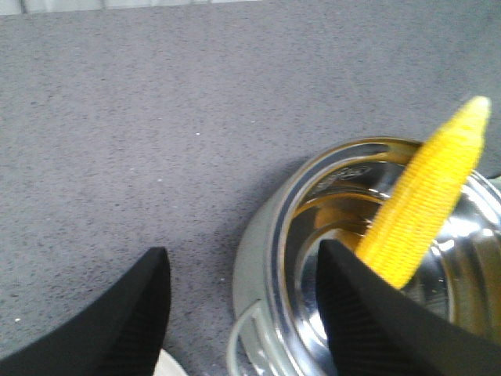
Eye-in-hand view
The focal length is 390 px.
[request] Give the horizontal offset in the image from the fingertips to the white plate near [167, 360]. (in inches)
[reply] 2.4 in left
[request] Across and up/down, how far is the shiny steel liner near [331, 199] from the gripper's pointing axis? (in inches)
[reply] 3.8 in right; 3.9 in down
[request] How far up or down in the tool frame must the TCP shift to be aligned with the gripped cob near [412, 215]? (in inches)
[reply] 2.5 in down
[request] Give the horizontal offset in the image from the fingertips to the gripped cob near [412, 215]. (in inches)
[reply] 5.0 in right
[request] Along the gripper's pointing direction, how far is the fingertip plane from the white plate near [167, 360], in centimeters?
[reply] 15.8 cm
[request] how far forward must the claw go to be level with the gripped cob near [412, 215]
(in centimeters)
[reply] 14.9 cm
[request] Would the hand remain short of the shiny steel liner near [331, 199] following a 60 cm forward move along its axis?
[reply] no
